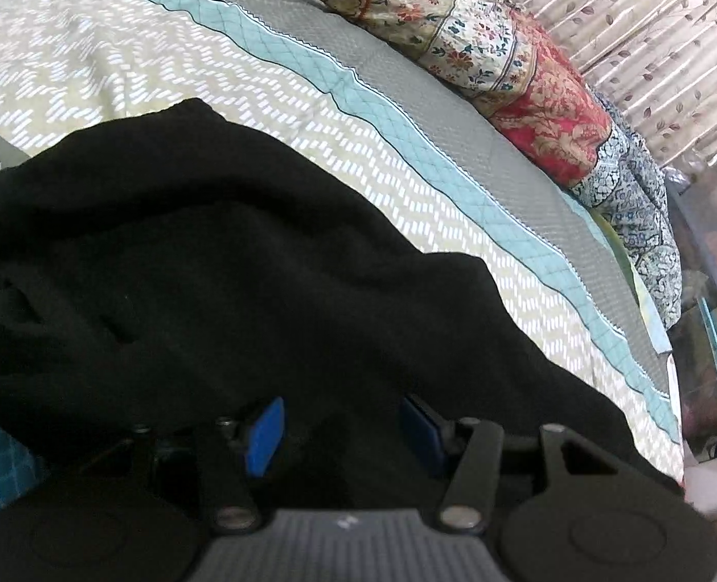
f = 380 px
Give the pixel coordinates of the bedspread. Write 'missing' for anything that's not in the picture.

(x=143, y=64)

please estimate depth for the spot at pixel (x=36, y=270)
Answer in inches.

Around 4.8 in.

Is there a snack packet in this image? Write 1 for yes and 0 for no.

0

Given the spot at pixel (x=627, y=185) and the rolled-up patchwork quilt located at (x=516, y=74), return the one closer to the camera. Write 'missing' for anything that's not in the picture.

The rolled-up patchwork quilt located at (x=516, y=74) is in front.

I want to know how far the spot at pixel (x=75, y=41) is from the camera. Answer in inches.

Approximately 7.9 in.

